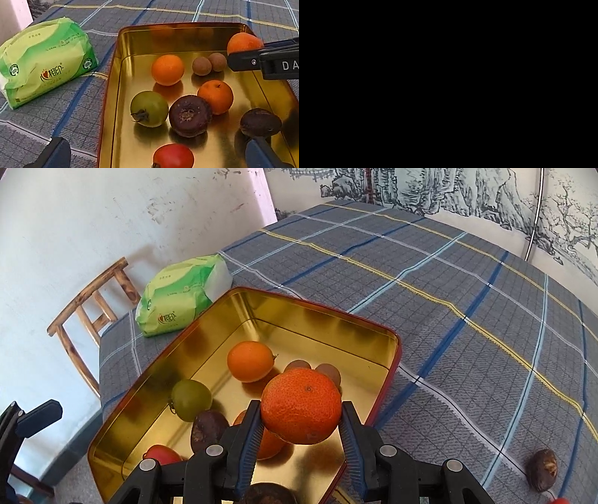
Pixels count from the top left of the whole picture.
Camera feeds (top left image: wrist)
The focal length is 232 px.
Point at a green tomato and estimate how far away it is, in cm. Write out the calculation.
Position in the image: (148, 108)
Edges: (131, 103), (167, 115)
Apparent span = √((167 − 131)² + (115 − 103)²) = 38 px
Actual span ≈ 3.7 cm
Distance from the camera = focal length × actual span / apparent span = 232 × 3.7 / 38 = 22.6 cm
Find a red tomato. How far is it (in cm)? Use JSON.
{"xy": [173, 161], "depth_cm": 17.6}
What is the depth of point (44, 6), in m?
0.936
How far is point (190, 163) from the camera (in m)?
0.181
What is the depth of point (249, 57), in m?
0.195
